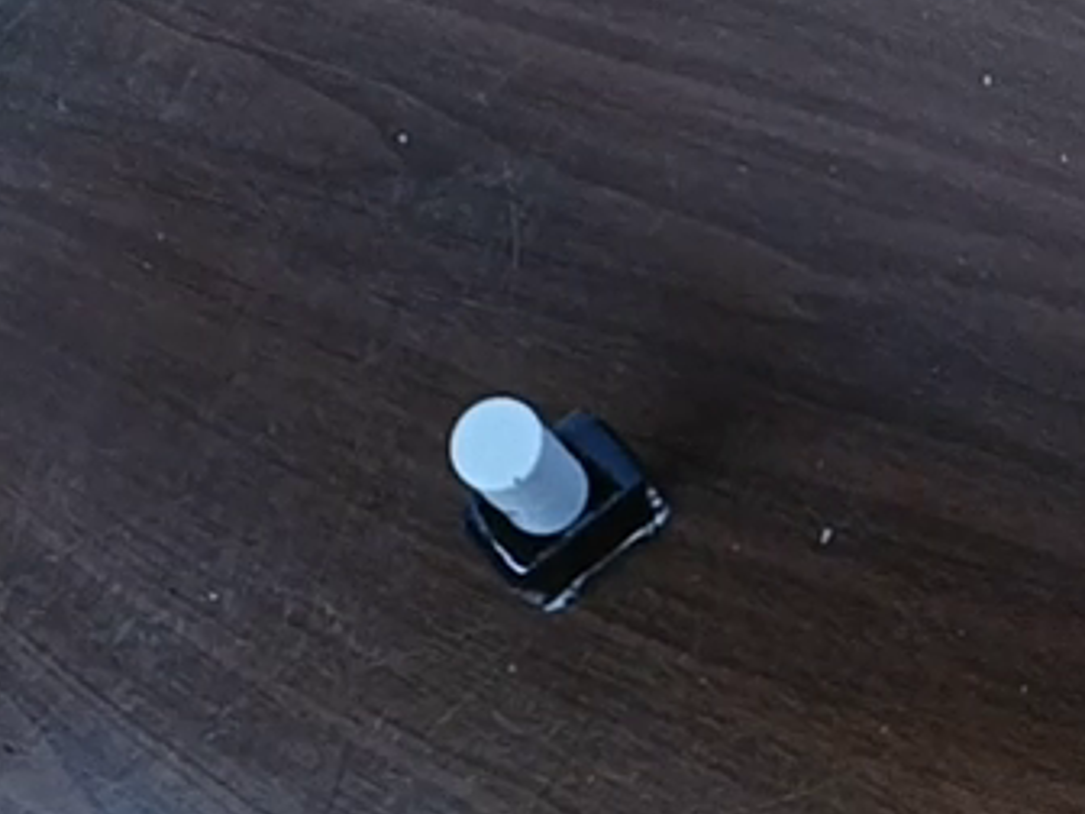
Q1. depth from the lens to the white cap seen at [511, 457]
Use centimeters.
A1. 17.1 centimeters

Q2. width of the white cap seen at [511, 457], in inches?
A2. 0.6 inches

